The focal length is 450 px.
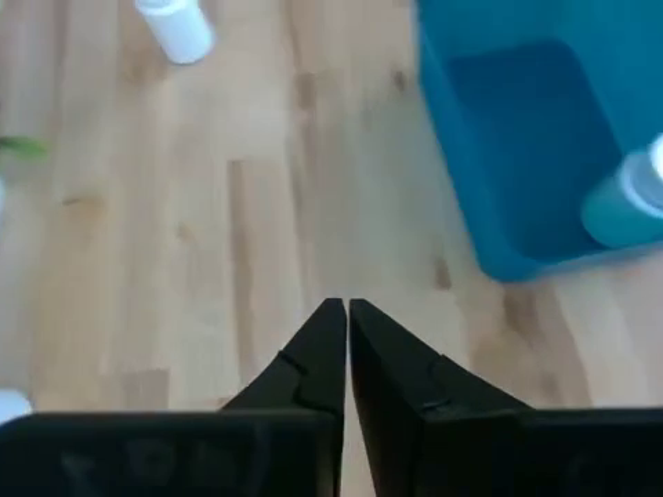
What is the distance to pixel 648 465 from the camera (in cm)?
3.7

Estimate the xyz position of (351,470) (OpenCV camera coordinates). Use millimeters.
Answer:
(11, 119, 242)

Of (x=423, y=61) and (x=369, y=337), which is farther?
(x=423, y=61)

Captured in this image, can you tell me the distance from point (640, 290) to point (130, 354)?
0.994 ft

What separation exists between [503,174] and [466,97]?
6.3 centimetres

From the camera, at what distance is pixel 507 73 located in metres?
0.315

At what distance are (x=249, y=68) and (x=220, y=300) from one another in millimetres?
178

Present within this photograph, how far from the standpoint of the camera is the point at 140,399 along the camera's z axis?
26.2 centimetres

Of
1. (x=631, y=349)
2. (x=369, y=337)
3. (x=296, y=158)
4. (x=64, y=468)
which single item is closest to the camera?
(x=64, y=468)

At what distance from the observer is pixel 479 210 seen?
0.244 metres

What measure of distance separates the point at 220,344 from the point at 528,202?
20.8 centimetres

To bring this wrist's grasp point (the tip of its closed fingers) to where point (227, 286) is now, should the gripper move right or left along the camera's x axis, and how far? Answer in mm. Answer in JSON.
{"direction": "left", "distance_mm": 72}

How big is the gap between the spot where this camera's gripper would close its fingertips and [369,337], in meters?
0.028

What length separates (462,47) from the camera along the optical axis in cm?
31.7

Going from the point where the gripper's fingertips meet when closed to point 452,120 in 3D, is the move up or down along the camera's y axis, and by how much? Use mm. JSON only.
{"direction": "up", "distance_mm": 89}

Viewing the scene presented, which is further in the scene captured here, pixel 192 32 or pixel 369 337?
pixel 192 32

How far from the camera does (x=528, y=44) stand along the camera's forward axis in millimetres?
321

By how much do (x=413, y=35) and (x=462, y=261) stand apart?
0.177m

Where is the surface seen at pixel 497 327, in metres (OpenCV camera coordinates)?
(0.095, 0.045, 0.261)

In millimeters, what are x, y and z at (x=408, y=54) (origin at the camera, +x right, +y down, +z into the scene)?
(55, -141, 328)

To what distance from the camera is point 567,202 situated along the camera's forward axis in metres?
0.280

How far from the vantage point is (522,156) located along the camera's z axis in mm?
293

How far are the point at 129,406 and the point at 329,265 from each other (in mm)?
146

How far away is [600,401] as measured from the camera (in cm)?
24.4

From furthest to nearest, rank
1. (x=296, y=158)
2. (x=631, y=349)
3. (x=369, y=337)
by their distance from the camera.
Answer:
(x=296, y=158), (x=631, y=349), (x=369, y=337)

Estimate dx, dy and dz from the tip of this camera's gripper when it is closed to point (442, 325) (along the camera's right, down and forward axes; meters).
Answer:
(0.058, 0.026, 0.154)

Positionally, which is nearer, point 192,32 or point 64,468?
point 64,468
